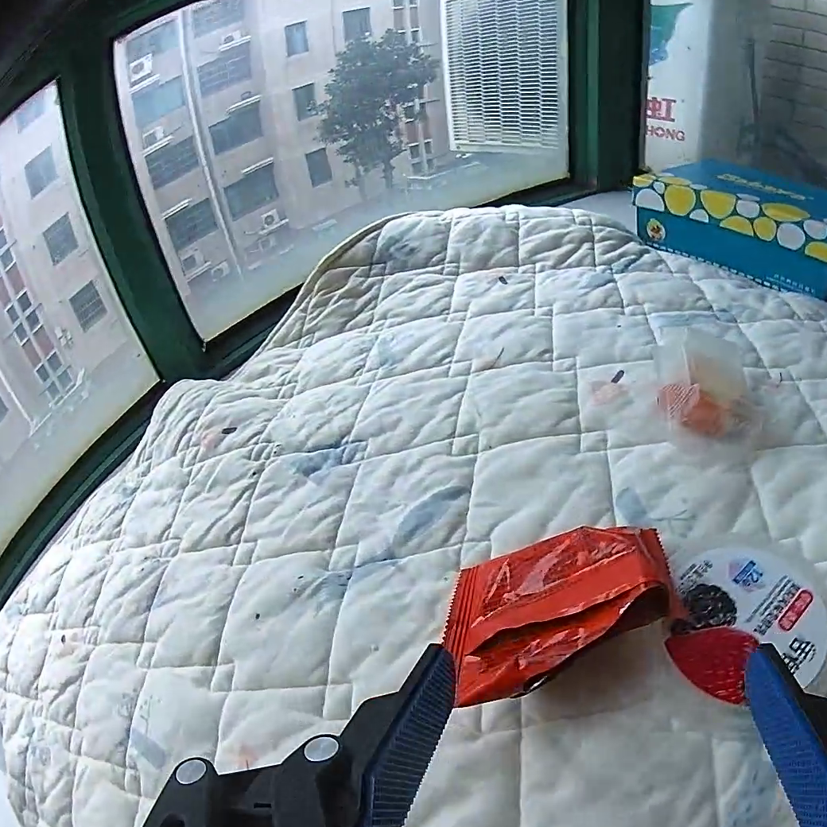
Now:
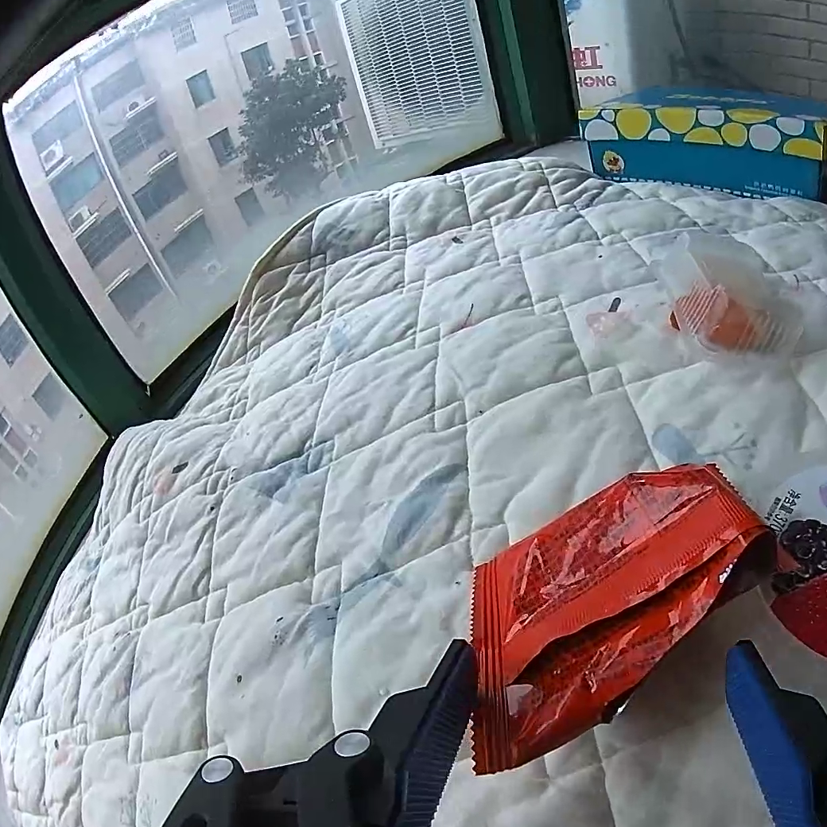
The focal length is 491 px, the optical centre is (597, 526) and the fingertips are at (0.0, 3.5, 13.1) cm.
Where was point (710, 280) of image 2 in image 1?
[691, 377]
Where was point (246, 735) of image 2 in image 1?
[254, 661]
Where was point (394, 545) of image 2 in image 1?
[402, 539]
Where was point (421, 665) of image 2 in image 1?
[405, 634]
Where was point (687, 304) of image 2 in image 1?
[670, 392]
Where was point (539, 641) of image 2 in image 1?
[493, 629]
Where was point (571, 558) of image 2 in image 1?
[529, 577]
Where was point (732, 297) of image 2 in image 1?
[705, 396]
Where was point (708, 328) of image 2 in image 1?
[681, 417]
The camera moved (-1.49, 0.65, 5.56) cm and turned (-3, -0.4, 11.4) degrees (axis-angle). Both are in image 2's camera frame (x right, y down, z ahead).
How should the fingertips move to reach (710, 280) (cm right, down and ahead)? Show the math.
In image 1: (691, 377)
Lens distortion: too large to triangulate
Estimated depth ~ 20.8 cm
Right of the camera ~ 5.4 cm
Down from the camera ~ -11.7 cm
Offset = (right, down, depth) - fingertips = (5.4, -11.7, 20.8) - (0.0, 3.5, 13.1) = (5.4, -15.2, 7.7) cm
Would the fingertips close on that exact spot? no
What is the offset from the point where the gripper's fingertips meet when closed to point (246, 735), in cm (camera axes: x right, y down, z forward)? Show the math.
In image 1: (254, 661)
Lens distortion: too large to triangulate
Estimated depth ~ 14.6 cm
Right of the camera ~ -14.1 cm
Down from the camera ~ 8.4 cm
Offset = (right, down, depth) - fingertips = (-14.1, 8.4, 14.6) - (0.0, 3.5, 13.1) = (-14.1, 4.9, 1.5) cm
Would the fingertips close on that exact spot? no
